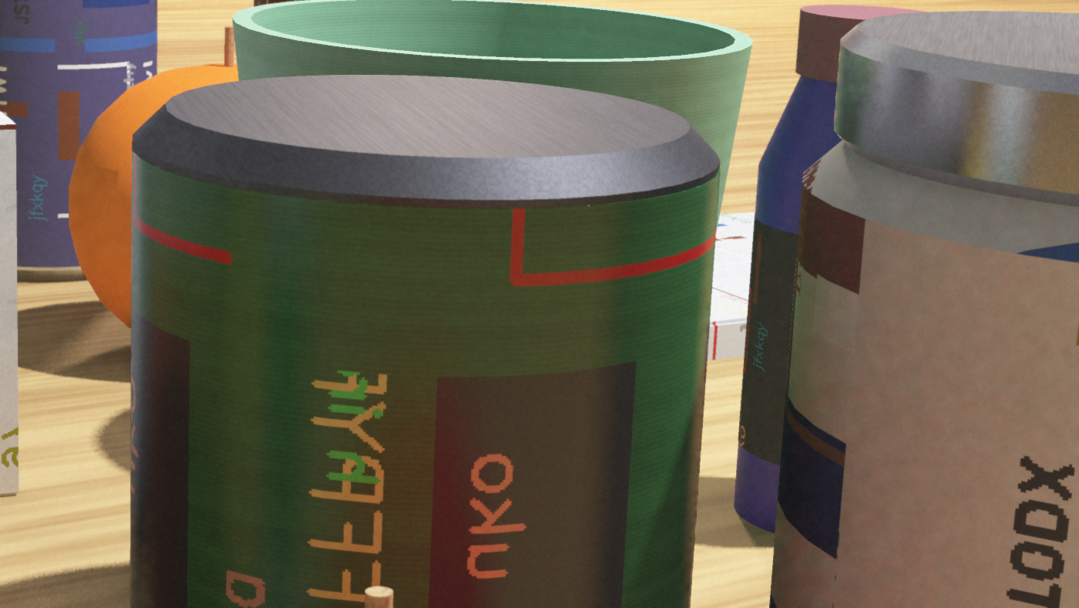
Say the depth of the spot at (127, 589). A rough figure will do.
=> 41 centimetres
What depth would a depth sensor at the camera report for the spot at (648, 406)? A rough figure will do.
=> 26 centimetres
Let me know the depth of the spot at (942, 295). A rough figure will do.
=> 25 centimetres
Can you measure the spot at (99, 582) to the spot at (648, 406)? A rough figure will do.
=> 18 centimetres
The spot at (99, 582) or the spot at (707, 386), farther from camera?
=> The spot at (707, 386)
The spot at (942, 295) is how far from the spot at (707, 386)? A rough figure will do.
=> 32 centimetres
